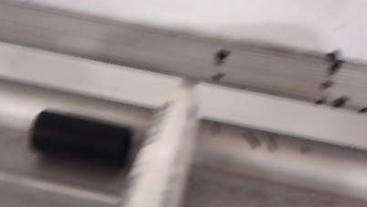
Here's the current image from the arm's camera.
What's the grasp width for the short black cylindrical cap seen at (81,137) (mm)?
16 millimeters.
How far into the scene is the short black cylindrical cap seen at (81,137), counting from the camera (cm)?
13.9 centimeters.
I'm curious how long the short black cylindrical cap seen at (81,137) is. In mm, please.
34 millimeters.
